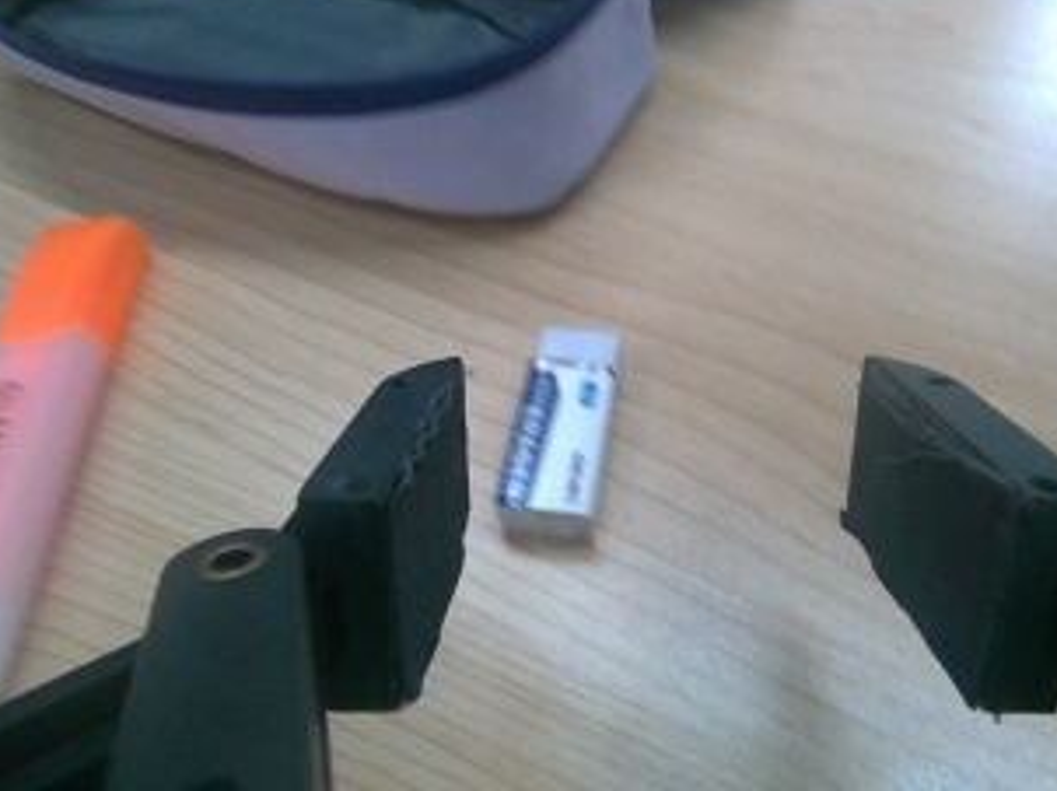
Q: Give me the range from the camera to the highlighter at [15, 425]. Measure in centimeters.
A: The depth is 15.0 centimeters.
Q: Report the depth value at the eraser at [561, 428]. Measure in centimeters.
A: 14.5 centimeters or so.
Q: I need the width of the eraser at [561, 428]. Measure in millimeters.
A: 18 millimeters or so.
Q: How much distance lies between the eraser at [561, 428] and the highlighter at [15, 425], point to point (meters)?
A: approx 0.109 meters
